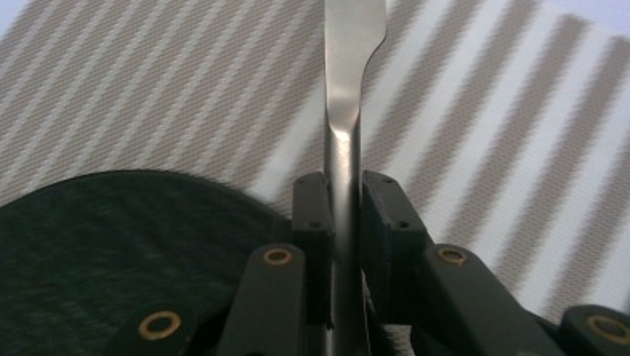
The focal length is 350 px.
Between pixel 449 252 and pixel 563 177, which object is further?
pixel 563 177

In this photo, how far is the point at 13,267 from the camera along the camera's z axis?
128mm

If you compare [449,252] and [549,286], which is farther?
[549,286]

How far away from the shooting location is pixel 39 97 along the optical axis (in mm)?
160

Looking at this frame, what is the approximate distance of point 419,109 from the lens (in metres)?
0.151

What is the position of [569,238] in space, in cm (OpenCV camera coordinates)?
(10.1, 2.4, 13.8)

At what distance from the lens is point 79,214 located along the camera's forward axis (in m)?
0.130

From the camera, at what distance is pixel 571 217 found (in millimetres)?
140

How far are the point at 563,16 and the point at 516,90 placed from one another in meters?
0.042

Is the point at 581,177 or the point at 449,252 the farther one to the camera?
the point at 581,177

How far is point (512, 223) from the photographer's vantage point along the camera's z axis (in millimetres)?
140

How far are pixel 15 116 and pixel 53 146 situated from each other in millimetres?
25

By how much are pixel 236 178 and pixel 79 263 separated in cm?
6.7

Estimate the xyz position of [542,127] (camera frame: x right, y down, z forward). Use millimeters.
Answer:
(96, -21, 147)

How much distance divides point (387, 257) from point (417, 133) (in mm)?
85

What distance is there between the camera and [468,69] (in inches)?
6.02

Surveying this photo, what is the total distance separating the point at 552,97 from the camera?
149 millimetres

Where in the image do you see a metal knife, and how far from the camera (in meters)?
[350,85], 0.110 meters
